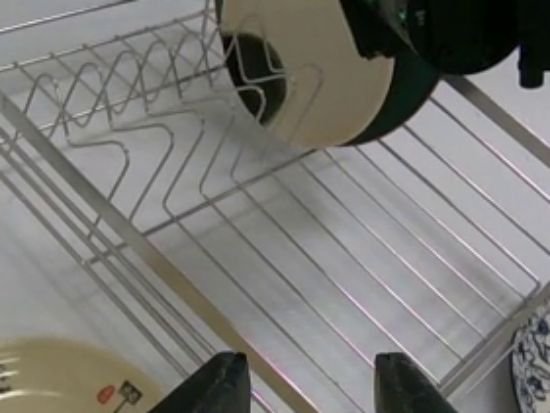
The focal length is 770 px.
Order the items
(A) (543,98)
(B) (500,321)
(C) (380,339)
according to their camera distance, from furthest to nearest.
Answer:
(A) (543,98)
(B) (500,321)
(C) (380,339)

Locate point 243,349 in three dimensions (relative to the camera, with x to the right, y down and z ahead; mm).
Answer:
(-14, 66, 354)

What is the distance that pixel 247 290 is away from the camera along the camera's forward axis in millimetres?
519

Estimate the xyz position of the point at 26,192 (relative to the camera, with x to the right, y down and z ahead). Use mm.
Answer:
(-163, -8, 523)

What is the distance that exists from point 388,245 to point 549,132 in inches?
11.22

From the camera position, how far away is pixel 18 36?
632mm

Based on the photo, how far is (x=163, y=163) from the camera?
576 mm

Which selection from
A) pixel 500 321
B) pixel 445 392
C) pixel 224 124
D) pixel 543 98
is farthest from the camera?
pixel 543 98

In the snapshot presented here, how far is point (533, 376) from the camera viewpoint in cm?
52.0

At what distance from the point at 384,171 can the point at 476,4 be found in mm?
347

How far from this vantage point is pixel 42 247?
0.495 meters

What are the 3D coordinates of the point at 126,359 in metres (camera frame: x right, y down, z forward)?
(-0.086, 0.089, 0.446)

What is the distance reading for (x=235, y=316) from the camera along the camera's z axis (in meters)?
0.502

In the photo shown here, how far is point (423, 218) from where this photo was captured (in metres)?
0.625

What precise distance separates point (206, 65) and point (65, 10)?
12.4 centimetres

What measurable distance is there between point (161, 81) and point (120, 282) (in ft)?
0.701

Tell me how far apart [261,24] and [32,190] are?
195 mm

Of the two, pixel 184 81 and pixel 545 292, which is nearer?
pixel 545 292

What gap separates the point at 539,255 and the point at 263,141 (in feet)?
0.825

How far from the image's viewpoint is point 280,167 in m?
0.614

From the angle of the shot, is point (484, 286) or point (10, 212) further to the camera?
point (484, 286)

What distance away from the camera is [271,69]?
0.564 metres

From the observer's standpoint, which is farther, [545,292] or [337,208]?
[337,208]
